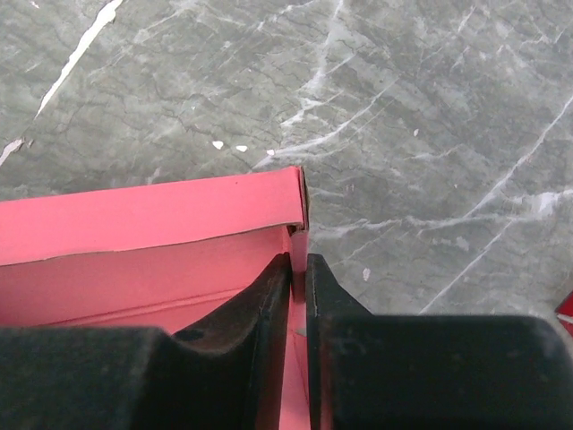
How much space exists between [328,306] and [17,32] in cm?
17.6

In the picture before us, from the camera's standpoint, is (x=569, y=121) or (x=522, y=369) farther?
(x=569, y=121)

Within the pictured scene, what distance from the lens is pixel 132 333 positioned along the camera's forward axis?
0.112 feet

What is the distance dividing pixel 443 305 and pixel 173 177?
14.7cm

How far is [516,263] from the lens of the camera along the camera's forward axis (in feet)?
0.66

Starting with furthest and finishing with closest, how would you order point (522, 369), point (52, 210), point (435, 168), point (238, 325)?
point (435, 168) > point (52, 210) > point (238, 325) > point (522, 369)

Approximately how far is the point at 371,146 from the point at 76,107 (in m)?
0.13

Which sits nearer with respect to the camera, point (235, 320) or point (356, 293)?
point (235, 320)

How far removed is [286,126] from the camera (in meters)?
0.18

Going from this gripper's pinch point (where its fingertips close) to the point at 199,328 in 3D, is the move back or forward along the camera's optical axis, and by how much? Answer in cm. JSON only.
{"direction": "back", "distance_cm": 7.0}

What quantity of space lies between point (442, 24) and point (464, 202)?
3.68 inches

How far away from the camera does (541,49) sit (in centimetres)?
20.3

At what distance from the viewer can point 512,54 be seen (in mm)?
201

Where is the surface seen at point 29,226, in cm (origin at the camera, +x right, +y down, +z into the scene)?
(-6.9, 0.3, 10.9)

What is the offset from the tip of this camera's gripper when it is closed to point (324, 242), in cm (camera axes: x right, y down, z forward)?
(1.3, -0.5, 3.7)

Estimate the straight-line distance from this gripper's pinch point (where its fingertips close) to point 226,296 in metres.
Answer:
0.05

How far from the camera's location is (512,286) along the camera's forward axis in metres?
0.20

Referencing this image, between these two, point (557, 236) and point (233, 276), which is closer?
point (233, 276)

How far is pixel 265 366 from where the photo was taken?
75mm

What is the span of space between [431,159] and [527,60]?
0.08 m

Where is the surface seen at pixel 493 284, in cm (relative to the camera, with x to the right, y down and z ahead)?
(11.1, 3.7, 19.9)

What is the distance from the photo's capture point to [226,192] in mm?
111

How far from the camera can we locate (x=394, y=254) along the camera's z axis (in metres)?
0.19

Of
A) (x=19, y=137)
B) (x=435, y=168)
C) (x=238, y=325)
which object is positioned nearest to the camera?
(x=238, y=325)

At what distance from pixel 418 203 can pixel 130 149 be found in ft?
0.46

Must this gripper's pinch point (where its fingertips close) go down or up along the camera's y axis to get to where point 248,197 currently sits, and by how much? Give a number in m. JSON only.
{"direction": "up", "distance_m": 0.023}

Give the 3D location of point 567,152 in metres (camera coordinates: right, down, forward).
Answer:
(0.157, -0.035, 0.205)
